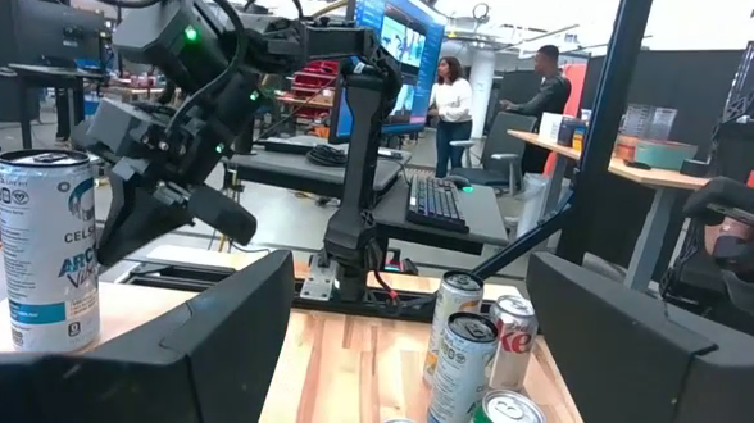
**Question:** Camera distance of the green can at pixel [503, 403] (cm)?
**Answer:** ~37.7cm.

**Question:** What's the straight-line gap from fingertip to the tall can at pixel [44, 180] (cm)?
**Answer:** ~30.4cm.

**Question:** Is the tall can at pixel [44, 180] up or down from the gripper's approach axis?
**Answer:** Down.

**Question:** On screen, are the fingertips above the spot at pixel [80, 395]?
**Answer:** Yes.

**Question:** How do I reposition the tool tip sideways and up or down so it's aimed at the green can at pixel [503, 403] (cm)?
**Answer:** 10.7cm right, 25.1cm down.

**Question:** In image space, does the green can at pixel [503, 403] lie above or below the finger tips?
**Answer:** Below.

